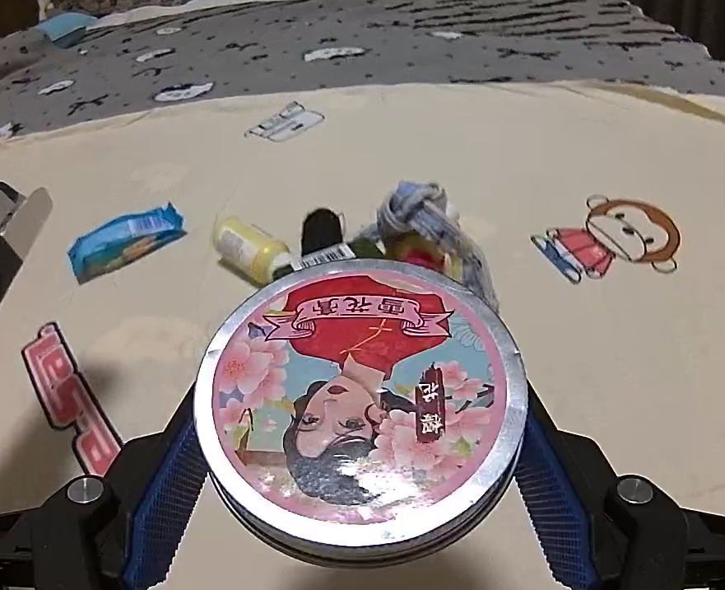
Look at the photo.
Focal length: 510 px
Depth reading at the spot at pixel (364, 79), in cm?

The camera is 59.0 cm from the spot at pixel (364, 79).

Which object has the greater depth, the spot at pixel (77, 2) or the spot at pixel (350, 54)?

That's the spot at pixel (77, 2).

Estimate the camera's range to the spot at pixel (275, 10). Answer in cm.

Looks like 99.0 cm.

